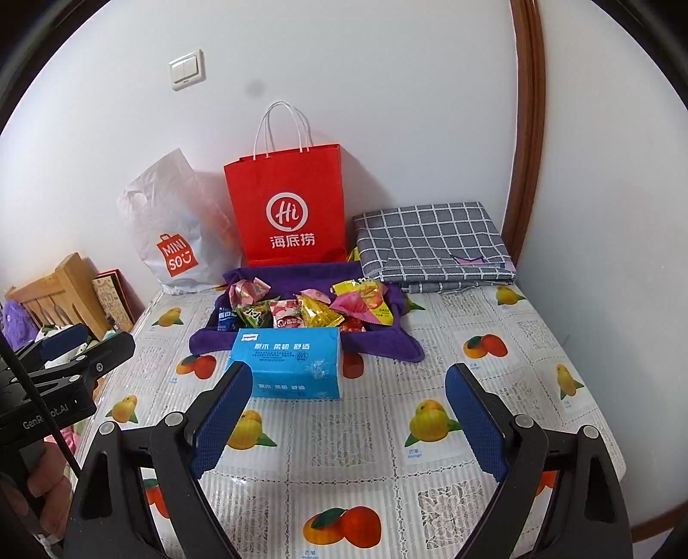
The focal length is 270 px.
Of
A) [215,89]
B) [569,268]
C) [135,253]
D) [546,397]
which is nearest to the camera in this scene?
[546,397]

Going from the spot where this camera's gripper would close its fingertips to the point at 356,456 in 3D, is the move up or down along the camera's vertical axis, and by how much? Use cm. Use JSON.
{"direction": "down", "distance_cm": 15.7}

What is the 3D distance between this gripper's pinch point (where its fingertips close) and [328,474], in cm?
21.2

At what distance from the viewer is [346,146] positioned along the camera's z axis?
521mm

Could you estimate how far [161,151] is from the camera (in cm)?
46.3

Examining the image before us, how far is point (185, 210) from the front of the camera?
17.12 inches

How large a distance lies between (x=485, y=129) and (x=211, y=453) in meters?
0.72

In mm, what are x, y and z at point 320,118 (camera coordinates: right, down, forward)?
(-62, -372, 476)

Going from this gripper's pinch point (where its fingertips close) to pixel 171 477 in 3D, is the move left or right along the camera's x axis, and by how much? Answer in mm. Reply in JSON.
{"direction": "left", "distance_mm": 47}

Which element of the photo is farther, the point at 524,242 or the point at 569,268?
the point at 524,242

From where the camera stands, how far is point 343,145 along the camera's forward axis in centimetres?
52.0

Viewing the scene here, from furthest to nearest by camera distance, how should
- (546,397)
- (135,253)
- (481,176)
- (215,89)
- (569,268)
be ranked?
(135,253), (481,176), (569,268), (215,89), (546,397)

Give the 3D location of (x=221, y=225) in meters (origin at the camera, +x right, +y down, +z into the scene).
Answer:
(-0.285, -0.149, 0.530)

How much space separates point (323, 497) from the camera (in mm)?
229

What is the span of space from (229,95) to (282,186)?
0.27m

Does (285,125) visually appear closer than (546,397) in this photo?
No

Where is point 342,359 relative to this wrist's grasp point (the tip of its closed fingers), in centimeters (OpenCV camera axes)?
(-1.1, 6.1, 25.2)

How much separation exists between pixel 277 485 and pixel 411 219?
0.58 metres

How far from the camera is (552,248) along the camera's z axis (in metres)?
0.50

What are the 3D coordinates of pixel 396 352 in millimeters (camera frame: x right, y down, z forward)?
(70, 90, 388)

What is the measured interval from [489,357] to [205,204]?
2.019 ft

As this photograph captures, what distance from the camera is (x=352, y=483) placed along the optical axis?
242mm

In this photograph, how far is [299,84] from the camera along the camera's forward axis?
42.0 cm

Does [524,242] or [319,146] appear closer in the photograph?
[319,146]

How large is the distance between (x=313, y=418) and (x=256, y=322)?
18.9cm

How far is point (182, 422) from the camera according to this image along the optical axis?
6.5 cm

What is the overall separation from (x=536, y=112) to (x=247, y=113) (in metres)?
0.67
